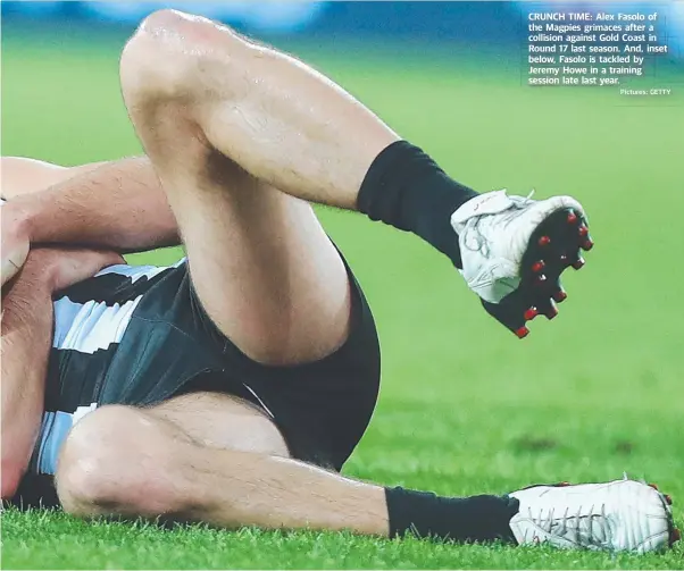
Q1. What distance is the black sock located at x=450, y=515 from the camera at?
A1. 215 centimeters.

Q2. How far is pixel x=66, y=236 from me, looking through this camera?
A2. 243 centimeters.

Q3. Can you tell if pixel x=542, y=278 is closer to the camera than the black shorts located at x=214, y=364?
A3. Yes.

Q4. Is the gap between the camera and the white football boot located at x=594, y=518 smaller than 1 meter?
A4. No.

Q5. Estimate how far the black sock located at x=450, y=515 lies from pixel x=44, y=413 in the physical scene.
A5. 52 centimeters.

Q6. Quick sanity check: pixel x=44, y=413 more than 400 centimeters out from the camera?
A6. No.

